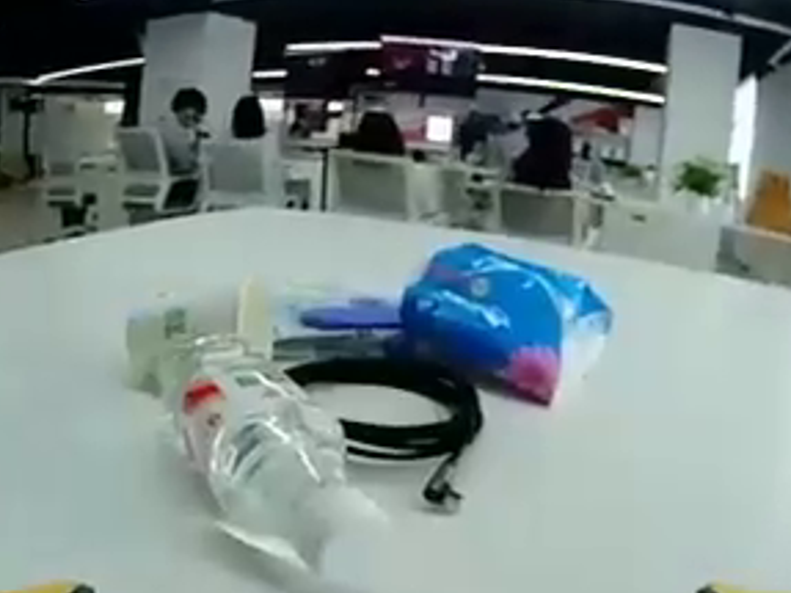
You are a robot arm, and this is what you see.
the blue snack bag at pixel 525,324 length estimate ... 6.0 inches.
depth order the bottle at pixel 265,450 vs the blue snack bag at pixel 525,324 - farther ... The blue snack bag.
